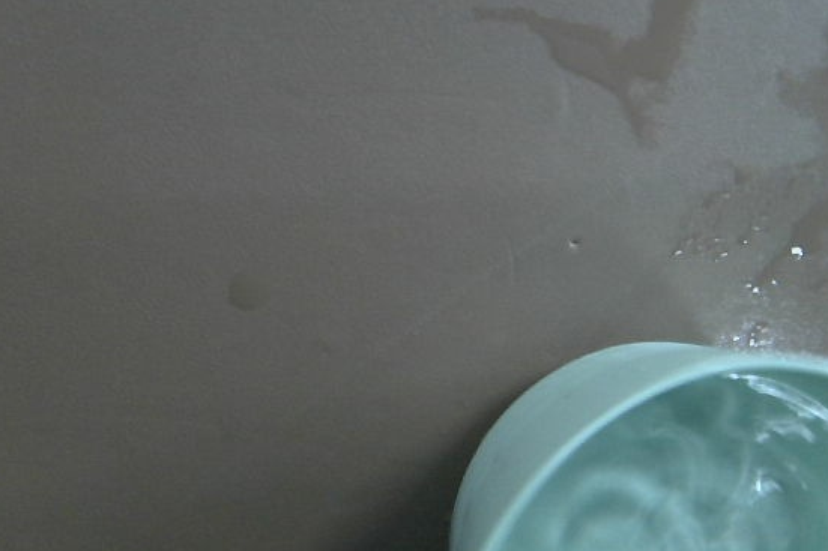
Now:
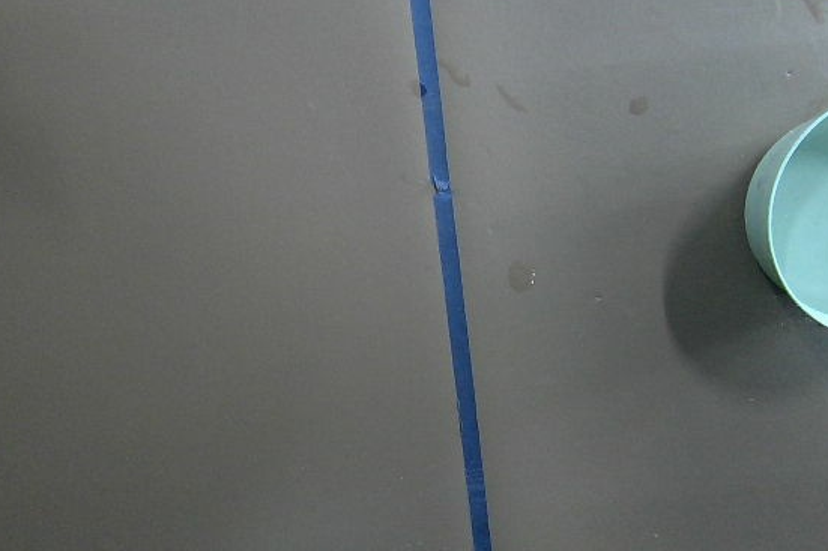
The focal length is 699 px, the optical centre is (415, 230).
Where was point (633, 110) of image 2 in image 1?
[236, 298]
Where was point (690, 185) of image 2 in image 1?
[355, 457]
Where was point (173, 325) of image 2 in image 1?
out of view
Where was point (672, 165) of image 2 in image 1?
[318, 416]
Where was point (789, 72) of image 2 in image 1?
[575, 241]
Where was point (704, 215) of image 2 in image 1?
[380, 516]
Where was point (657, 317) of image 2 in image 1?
out of view
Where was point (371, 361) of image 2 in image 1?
out of view
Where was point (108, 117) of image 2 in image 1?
out of view
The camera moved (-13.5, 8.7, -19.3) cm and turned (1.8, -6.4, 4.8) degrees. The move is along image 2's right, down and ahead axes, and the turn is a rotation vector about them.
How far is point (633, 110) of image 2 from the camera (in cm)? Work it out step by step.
In image 1: (236, 298)
Lens distortion: small
With the camera's turn undone = (236, 298) rotated by (-1.8, 6.4, -4.8) degrees = (324, 330)
Disparity in x = 324 - 633 = -309 px
Pixels from centre = 324 - 415 = -91 px
Depth = (focal length × move right - pixels from centre × move ahead) / disparity = (699 × (-13.5) - (-91) × (-19.3)) / (-309) = (-9436.5 - 1756.3) / (-309) = -11192.8 / (-309) = 36.2 cm
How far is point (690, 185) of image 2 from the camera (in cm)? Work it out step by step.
In image 1: (355, 457)
Lens distortion: small
With the camera's turn undone = (355, 457) rotated by (-1.8, 6.4, -4.8) degrees = (453, 482)
Disparity in y = 482 - 185 = 297 px
Pixels from centre = 482 - 230 = 252 px
Depth = (focal length × move down - pixels from centre × move ahead) / disparity = (699 × 8.7 - 252 × (-19.3)) / 297 = (6081.3 - (-4863.6)) / 297 = 10944.9 / 297 = 36.9 cm
